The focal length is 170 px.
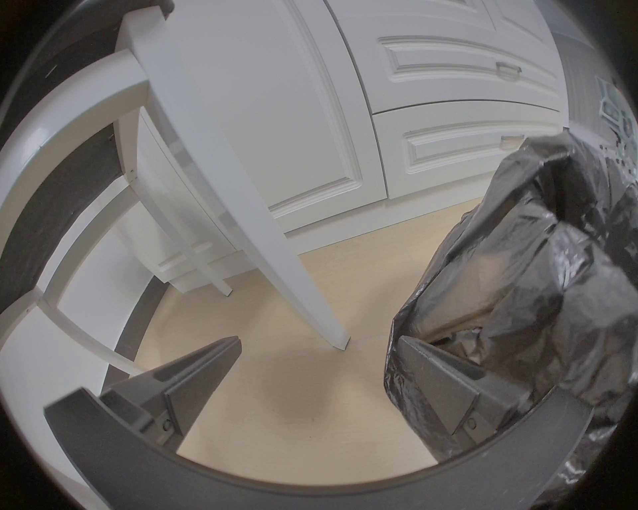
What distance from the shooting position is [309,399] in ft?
0.711

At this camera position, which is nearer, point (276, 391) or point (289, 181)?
point (276, 391)

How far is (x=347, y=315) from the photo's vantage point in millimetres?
301

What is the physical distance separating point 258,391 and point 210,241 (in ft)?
1.221

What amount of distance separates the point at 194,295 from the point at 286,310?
0.420 metres

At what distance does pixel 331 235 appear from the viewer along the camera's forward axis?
17.02 inches

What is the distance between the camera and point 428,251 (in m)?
0.327

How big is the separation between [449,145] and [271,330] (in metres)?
0.548

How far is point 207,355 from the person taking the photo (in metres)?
0.062

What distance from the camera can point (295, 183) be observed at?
13.05 inches

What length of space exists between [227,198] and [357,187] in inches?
12.07

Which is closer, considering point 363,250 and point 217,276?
point 363,250

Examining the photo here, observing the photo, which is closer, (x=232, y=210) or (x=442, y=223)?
(x=232, y=210)

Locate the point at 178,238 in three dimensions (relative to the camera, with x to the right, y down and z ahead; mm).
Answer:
(-329, -41, 335)

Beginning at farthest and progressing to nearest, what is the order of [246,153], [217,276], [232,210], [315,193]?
[217,276], [315,193], [246,153], [232,210]

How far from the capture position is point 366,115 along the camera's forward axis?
0.246 metres

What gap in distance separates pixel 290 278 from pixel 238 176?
0.085m

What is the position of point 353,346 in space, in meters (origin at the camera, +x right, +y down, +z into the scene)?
(0.058, 0.148, 0.257)

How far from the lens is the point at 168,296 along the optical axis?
2.031ft

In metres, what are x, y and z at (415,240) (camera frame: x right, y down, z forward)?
(0.221, -0.035, 0.359)

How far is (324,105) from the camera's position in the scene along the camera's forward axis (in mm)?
235

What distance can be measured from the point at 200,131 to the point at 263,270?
10.1 centimetres

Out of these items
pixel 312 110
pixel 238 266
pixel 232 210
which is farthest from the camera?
pixel 238 266
